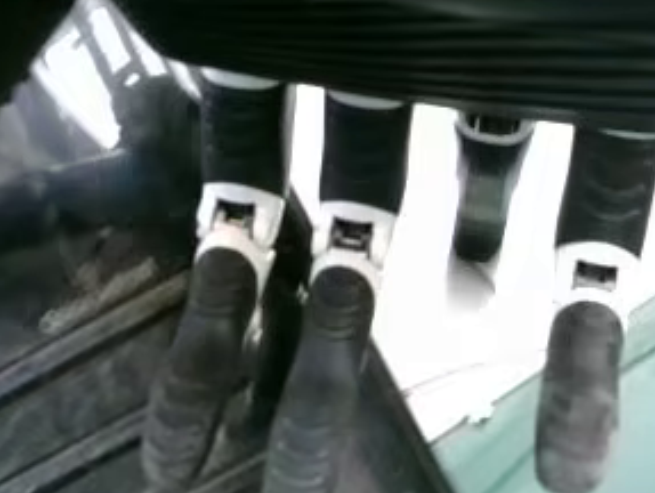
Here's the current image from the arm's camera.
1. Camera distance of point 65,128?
~5.8 inches
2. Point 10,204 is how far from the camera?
~5.7 inches
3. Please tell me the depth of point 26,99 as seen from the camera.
~5.7 inches
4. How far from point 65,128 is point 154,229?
~1.0 inches
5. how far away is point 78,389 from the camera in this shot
~5.7 inches
